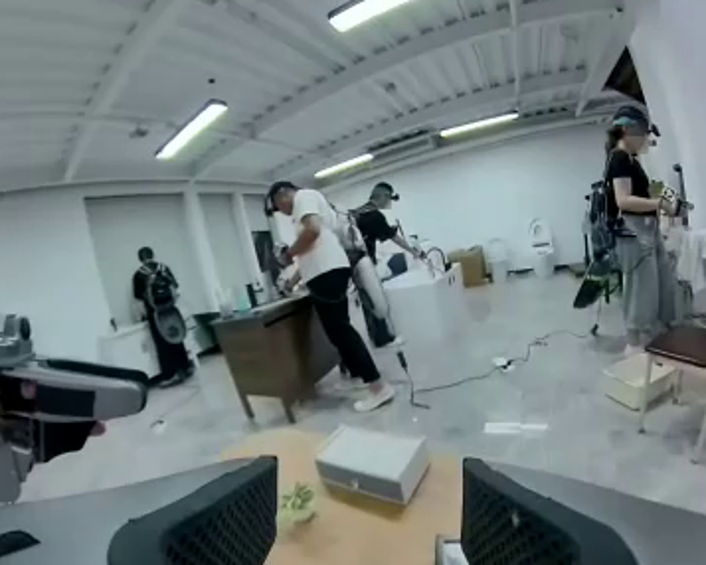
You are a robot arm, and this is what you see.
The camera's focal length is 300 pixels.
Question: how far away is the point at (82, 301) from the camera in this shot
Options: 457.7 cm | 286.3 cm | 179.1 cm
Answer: 286.3 cm

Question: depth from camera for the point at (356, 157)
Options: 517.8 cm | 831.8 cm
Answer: 517.8 cm

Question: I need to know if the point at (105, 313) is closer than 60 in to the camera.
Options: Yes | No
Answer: No

